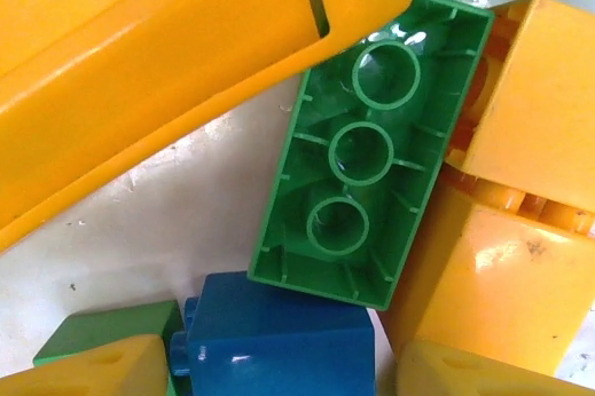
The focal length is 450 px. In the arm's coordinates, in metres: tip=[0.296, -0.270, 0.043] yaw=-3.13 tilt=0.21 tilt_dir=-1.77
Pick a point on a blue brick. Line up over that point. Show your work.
Blue brick: at (278, 365)
Going straight down, the gripper lands at: (284, 360)
Gap right in the image ≈ -0.001 m
Gap up in the image ≈ -0.001 m
Image right, in the arm's axes = (cos(yaw), sin(yaw)) = (cos(-3.13), sin(-3.13)) = (-1.000, -0.012)
Image up, in the arm's axes = (-sin(yaw), cos(yaw)) = (0.012, -1.000)
Move = gap right · image right + gap up · image up = -0.001 · (-1.000, -0.012) + (-0.001) · (0.012, -1.000) = (0.001, 0.001) m
Goal = tip + move = (0.296, -0.270) + (0.001, 0.001) = (0.297, -0.269) m
Length of the move = √(0.001² + 0.001²) = 0.001 m
Lined up before the move (within 0.02 m)? 0.001 < 0.02, so yes
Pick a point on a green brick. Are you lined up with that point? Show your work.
Green brick: at (374, 152)
Going straight down, the gripper lands at: (284, 360)
Gap right in the image ≈ 0.019 m
Gap up in the image ≈ 0.042 m
Image right, in the arm's axes = (cos(yaw), sin(yaw)) = (cos(-3.13), sin(-3.13)) = (-1.000, -0.012)
Image up, in the arm's axes = (-sin(yaw), cos(yaw)) = (0.012, -1.000)
Move = gap right · image right + gap up · image up = 0.019 · (-1.000, -0.012) + 0.042 · (0.012, -1.000) = (-0.018, -0.042) m
Goal = tip + move = (0.296, -0.270) + (-0.018, -0.042) = (0.278, -0.312) m
Length of the move = √((-0.018)² + (-0.042)²) = 0.046 m
Lined up (within 0.02 m)? 0.046 ≥ 0.02, so no
